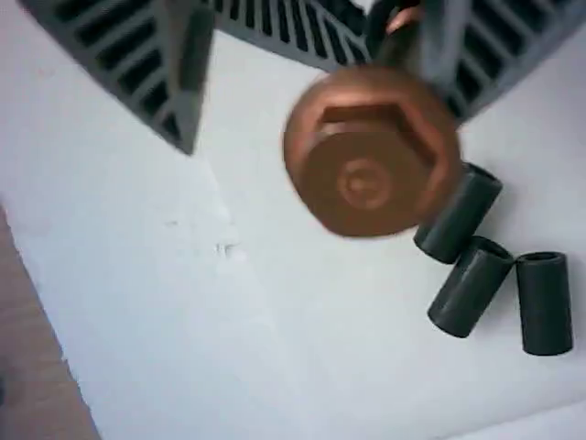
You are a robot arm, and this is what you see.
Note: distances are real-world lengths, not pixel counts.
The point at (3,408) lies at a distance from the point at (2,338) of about 0.045 m.
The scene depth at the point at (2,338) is 0.274 m.
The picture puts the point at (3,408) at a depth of 0.268 m.
